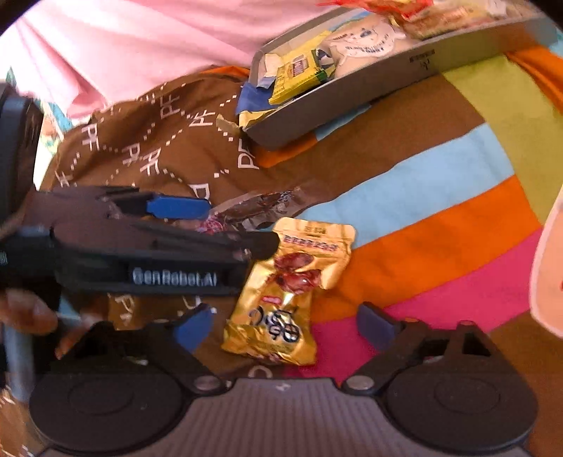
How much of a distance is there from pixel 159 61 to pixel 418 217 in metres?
0.46

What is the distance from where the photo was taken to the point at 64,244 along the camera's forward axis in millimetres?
68

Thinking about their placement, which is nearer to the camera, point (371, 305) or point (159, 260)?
point (159, 260)

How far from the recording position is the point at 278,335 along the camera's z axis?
14.9cm

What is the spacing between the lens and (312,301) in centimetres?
15.9

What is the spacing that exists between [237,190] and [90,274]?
15.9 centimetres

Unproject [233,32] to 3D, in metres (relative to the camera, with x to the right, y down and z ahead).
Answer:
(-0.081, -0.334, 0.308)

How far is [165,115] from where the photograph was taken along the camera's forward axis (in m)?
0.26

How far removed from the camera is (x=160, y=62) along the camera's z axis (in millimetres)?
330

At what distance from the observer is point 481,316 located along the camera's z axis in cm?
10.6

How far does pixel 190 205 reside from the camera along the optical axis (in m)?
0.20

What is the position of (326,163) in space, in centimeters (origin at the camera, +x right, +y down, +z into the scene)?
(3.4, -6.5, 20.3)

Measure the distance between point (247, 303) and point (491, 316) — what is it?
14.5 centimetres

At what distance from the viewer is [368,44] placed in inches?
7.02

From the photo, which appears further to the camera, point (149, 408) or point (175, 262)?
point (175, 262)

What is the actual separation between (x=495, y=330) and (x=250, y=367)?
0.15 m

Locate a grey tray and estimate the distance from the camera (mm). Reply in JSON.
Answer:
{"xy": [387, 70], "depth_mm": 156}

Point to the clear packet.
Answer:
(253, 207)

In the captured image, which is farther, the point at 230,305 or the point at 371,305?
the point at 230,305
